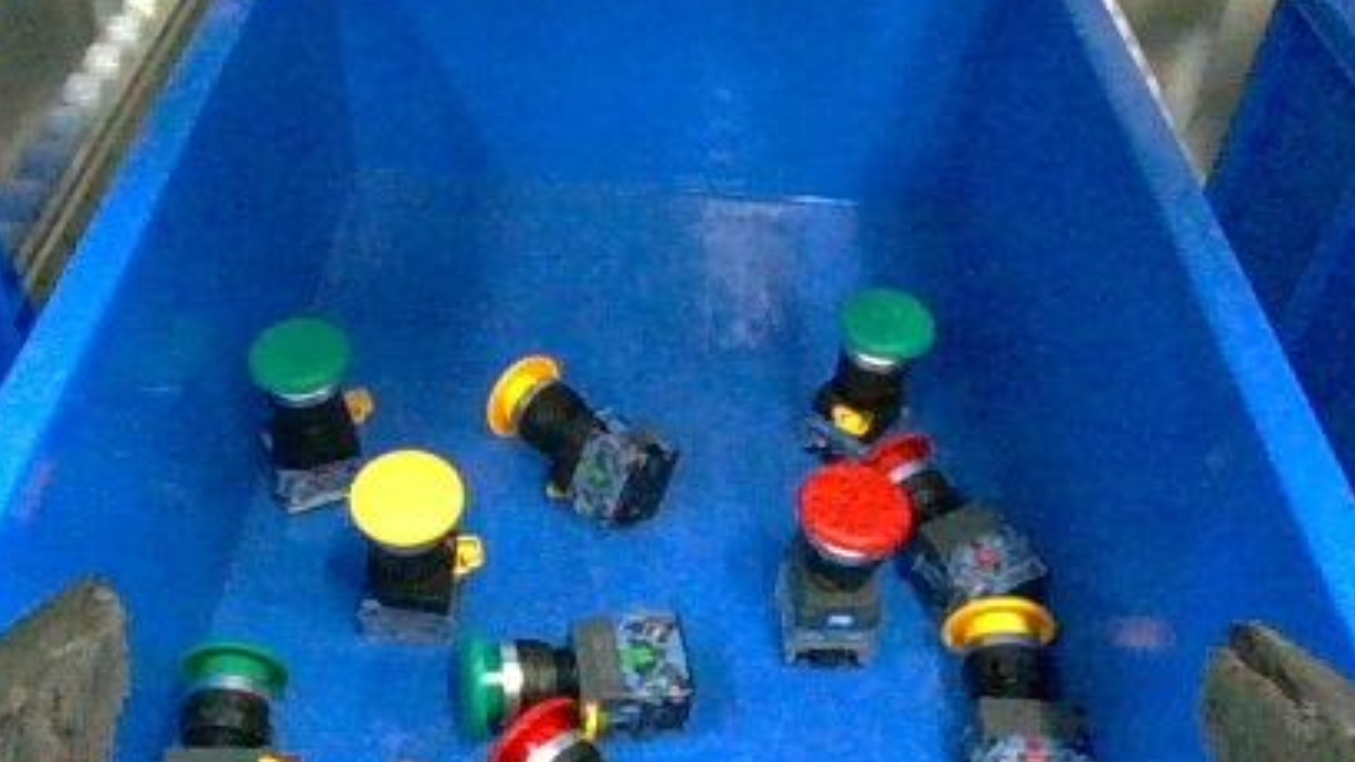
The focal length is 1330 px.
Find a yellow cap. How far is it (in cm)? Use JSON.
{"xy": [402, 495], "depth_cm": 45.0}
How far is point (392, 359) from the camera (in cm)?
61.4
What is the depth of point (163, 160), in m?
0.436
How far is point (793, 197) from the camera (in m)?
0.715
